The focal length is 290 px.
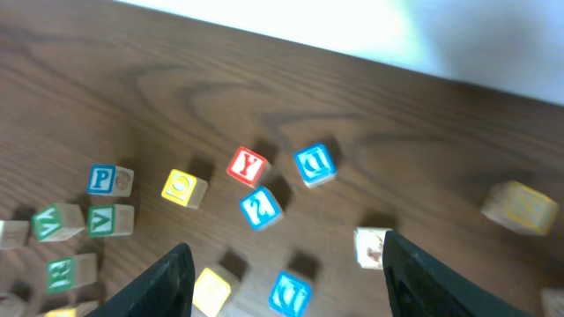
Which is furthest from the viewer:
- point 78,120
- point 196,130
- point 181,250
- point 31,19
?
point 31,19

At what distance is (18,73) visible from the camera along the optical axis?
0.385 m

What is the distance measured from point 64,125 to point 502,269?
49.7 centimetres

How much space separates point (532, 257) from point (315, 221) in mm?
191

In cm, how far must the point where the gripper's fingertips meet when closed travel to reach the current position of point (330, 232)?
19.4

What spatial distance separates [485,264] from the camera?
253mm

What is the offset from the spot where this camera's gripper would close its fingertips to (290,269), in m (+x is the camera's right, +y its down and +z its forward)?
(0.011, 0.074, 0.181)

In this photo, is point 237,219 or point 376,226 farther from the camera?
point 237,219

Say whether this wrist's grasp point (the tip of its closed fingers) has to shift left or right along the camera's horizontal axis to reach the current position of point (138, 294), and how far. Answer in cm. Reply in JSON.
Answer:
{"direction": "left", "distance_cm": 3.1}

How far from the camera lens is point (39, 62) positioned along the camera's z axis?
38.4 cm

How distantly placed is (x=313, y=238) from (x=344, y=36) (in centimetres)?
20.8

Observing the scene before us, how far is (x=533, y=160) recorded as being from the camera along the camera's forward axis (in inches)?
10.54

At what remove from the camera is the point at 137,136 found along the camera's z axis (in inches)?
13.17

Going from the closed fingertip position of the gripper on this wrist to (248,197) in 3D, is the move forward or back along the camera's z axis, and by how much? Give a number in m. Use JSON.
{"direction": "forward", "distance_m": 0.173}

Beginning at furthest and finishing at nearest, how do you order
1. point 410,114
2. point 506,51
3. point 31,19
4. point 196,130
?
1. point 31,19
2. point 196,130
3. point 410,114
4. point 506,51

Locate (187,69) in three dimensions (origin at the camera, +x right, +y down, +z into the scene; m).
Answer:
(-0.112, -0.107, 0.347)

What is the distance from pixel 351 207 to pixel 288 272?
87 millimetres

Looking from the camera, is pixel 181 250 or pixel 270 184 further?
pixel 270 184

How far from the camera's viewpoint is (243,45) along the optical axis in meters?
0.343

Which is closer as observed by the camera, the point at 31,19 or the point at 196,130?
the point at 196,130

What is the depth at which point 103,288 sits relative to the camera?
298mm

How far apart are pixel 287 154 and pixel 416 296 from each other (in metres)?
0.234

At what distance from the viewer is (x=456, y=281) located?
0.207 ft

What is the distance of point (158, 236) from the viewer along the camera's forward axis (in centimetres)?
30.2

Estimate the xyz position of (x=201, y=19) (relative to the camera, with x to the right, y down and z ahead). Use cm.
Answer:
(-9.9, -17.4, 36.1)

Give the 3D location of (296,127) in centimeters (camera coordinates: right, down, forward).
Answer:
(1.9, -3.2, 30.9)

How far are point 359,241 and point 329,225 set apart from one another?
4.1 centimetres
